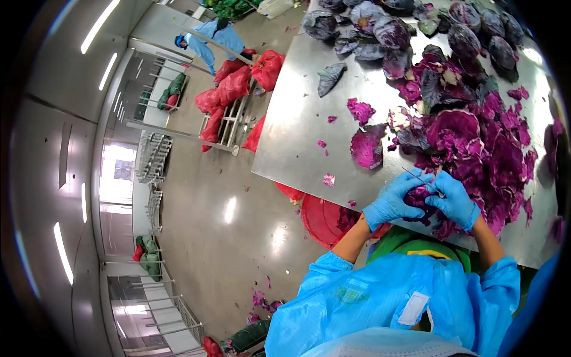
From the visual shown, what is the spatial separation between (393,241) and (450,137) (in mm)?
338

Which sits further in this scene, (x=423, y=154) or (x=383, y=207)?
(x=423, y=154)

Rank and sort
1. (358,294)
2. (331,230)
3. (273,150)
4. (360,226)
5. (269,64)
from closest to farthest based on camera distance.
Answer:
(358,294), (360,226), (273,150), (331,230), (269,64)

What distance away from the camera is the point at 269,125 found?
77.4 cm

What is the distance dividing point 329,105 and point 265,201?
1395 mm

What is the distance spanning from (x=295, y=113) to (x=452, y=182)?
590mm

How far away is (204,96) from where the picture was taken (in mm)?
2510

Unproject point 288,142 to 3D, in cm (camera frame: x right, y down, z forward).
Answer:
(-0.8, -12.3, 69.8)

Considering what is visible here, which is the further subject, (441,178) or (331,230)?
(331,230)

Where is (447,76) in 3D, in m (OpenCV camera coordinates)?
(0.437, -0.276, 0.308)

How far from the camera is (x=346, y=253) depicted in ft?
1.19

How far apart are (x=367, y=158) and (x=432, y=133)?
20.6cm

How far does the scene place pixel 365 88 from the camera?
520 millimetres

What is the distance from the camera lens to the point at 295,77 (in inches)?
28.45

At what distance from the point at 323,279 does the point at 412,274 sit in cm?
16.9

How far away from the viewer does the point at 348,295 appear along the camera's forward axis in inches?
8.65

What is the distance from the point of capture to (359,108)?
51.5 centimetres

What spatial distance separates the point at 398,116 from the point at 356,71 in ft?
0.77

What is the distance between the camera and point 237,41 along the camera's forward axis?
176.8 cm

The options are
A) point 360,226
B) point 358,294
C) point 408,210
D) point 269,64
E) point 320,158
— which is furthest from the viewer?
point 269,64

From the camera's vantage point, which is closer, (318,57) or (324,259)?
(324,259)

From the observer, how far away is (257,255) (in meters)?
1.82

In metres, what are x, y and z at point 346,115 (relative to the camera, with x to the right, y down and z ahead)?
(0.182, -0.194, 0.557)
